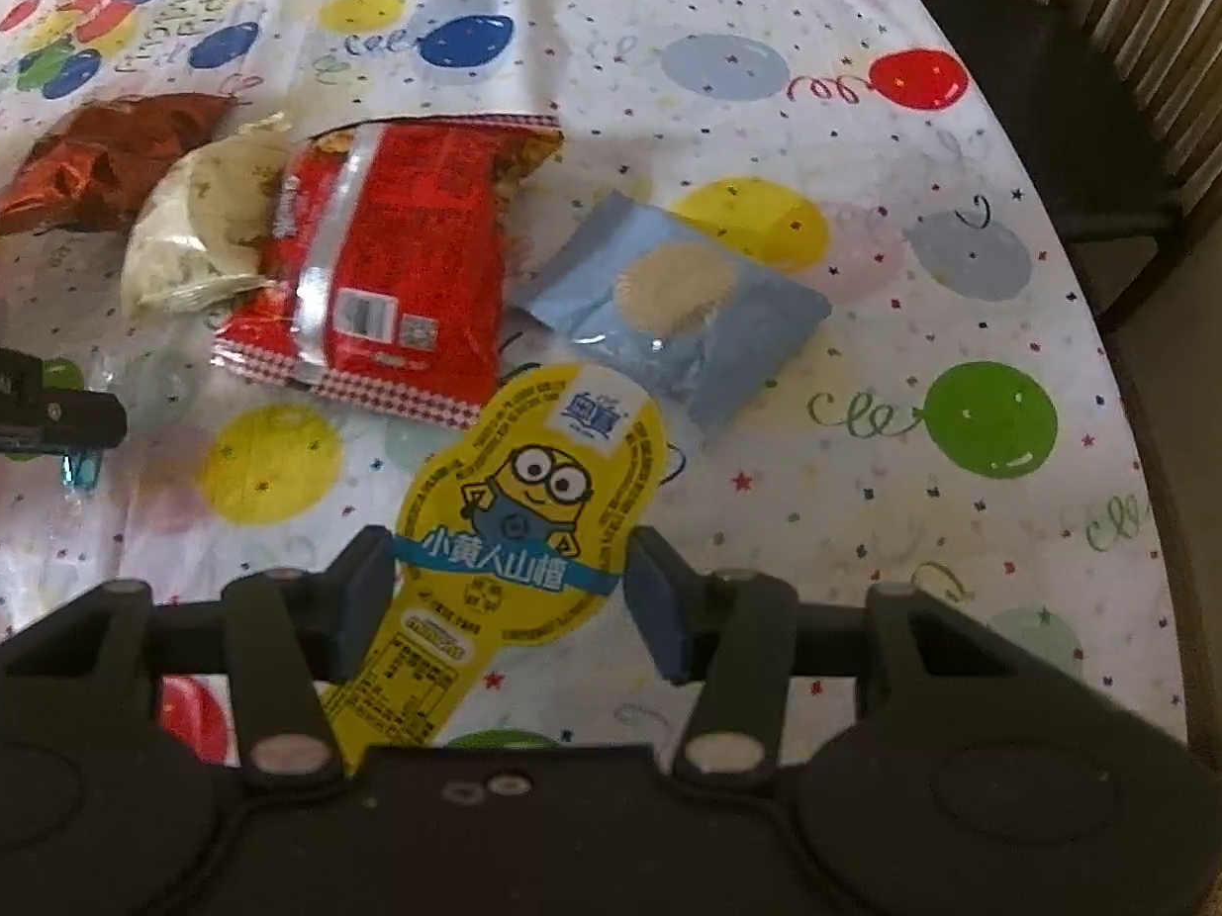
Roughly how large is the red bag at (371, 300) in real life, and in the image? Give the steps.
Physical size ≈ 9.6 cm
Endpoints: (345, 400), (420, 122)
Size in pixels = √((420 - 345)² + (400 - 122)²) = 288 px
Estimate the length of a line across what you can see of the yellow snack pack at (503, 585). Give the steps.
Physical size ≈ 4.4 cm
Endpoints: (409, 490), (556, 638)
Size in pixels = √((556 - 409)² + (638 - 490)²) = 209 px
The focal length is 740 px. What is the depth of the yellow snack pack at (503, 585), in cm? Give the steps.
Distance from the camera = focal length · physical size / size in pixels = 740 · 4.4 / 209 = 15.6 cm
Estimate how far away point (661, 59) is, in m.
0.286
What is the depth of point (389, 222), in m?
0.229
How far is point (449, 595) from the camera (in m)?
0.147
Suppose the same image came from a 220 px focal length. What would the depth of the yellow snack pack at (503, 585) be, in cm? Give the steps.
Distance from the camera = focal length · physical size / size in pixels = 220 · 4.4 / 209 = 4.6 cm
